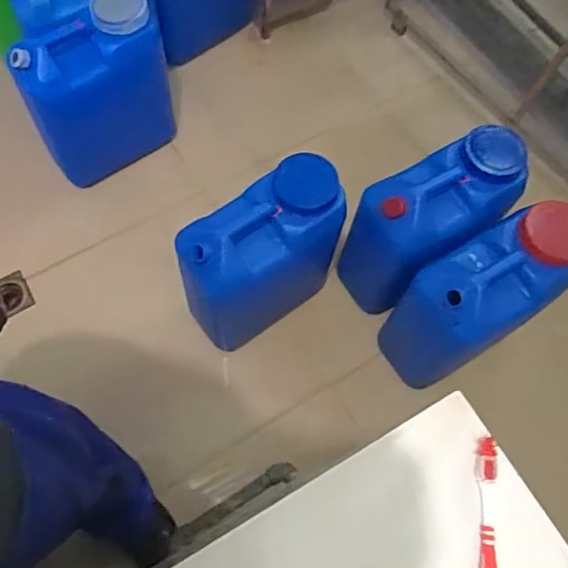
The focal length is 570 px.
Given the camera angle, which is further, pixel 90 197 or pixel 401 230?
pixel 90 197

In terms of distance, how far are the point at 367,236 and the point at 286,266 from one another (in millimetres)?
170

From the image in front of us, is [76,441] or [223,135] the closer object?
[76,441]

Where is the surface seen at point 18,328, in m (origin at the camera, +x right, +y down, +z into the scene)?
(-0.611, 0.101, 1.289)

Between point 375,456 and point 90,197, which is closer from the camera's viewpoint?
point 375,456

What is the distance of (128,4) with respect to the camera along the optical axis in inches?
45.47

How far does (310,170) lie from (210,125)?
650 millimetres

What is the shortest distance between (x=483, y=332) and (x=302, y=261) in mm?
353

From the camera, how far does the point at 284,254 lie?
104.9 cm

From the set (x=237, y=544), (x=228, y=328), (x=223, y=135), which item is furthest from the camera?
(x=223, y=135)

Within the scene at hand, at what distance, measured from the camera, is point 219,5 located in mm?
1552

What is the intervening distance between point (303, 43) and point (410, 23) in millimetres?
340

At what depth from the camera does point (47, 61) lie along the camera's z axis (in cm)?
113.7

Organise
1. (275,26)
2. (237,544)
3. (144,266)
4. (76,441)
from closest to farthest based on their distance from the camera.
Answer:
(237,544) < (76,441) < (144,266) < (275,26)

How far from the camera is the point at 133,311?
1.347 metres

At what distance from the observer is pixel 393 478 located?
0.397 metres

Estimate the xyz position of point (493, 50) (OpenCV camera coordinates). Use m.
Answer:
(0.637, -0.711, 1.709)

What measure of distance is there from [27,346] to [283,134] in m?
0.868

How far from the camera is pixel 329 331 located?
1.603 m

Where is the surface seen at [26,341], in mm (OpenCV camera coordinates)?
(-589, 130, 1281)

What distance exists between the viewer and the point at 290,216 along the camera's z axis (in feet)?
3.366

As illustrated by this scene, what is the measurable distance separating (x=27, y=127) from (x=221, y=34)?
2.028ft

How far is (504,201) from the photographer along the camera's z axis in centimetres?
108.7
